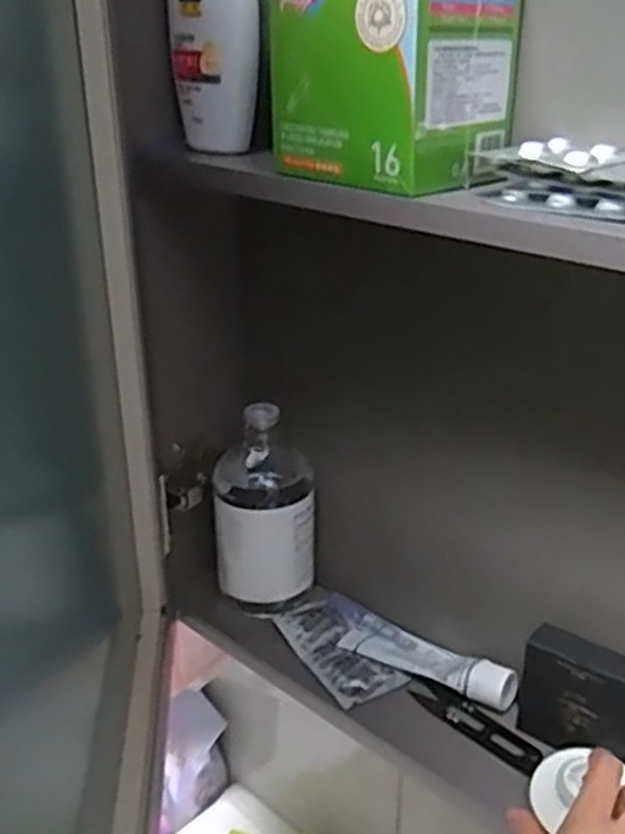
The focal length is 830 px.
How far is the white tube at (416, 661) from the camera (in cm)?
60.1
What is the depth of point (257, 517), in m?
0.607
